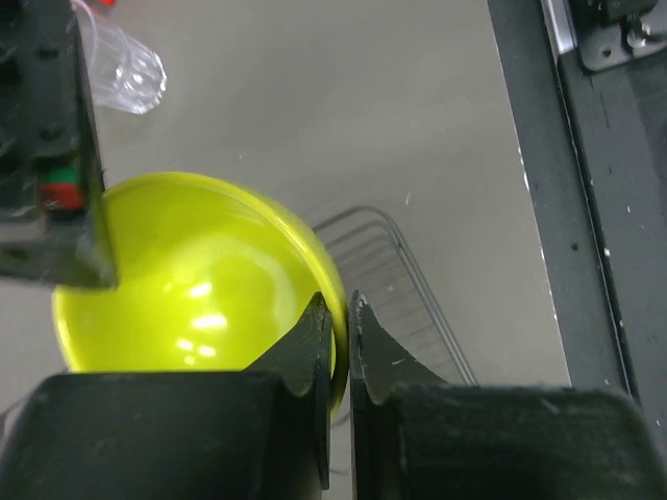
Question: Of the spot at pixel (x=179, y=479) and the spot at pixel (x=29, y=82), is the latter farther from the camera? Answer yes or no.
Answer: yes

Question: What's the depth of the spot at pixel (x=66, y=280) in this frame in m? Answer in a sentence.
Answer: Relative to the camera, the spot at pixel (x=66, y=280) sits at a depth of 0.133 m.

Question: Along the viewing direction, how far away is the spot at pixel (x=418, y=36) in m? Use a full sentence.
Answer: The camera's distance to the spot at pixel (x=418, y=36) comes out to 0.335 m.

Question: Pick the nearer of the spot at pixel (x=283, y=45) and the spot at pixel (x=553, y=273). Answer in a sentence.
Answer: Weighing the spot at pixel (x=283, y=45) against the spot at pixel (x=553, y=273) for camera distance, the nearer is the spot at pixel (x=553, y=273).

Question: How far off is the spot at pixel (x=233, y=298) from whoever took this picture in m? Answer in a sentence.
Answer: From where the picture was taken, the spot at pixel (x=233, y=298) is about 0.175 m away.

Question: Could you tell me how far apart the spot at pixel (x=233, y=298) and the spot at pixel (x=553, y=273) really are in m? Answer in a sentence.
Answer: The estimated distance from the spot at pixel (x=553, y=273) to the spot at pixel (x=233, y=298) is 0.254 m.

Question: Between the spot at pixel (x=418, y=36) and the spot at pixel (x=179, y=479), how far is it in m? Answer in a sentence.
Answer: The straight-line distance between the spot at pixel (x=179, y=479) and the spot at pixel (x=418, y=36) is 0.370 m.

